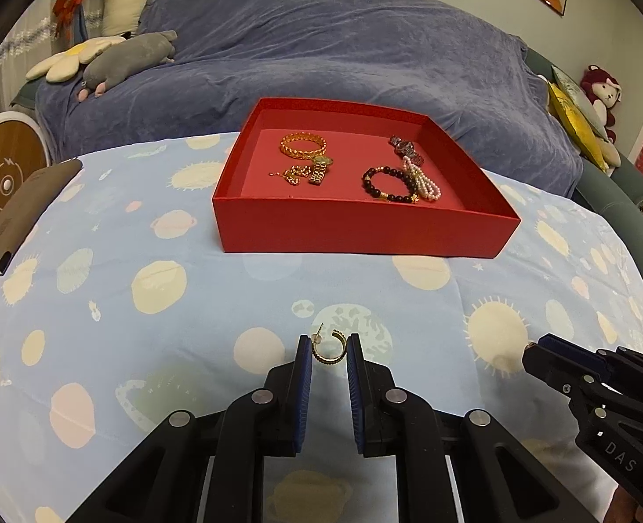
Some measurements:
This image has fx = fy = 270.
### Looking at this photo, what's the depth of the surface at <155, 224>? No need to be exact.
21 centimeters

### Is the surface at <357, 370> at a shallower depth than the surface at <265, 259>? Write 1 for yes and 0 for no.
1

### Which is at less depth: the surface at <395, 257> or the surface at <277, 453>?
the surface at <277, 453>

